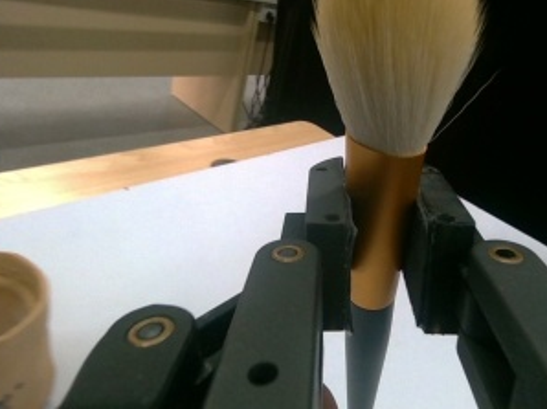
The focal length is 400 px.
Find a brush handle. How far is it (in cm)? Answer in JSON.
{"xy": [371, 321], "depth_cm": 10.6}
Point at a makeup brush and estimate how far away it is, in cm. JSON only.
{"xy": [399, 15], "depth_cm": 7.2}
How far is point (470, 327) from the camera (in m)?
0.08
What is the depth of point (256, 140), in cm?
62.3
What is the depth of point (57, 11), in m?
1.30
